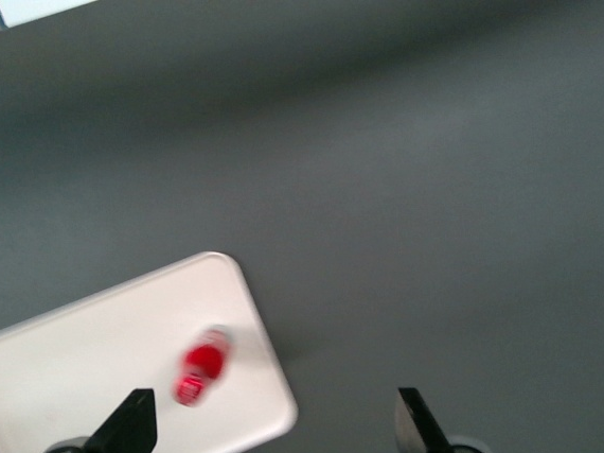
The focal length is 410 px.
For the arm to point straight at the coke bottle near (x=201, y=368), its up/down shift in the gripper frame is 4.4 inches down.
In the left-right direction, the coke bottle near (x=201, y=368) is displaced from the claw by 3.9 inches left.
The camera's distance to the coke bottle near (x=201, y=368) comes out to 18.0 inches.
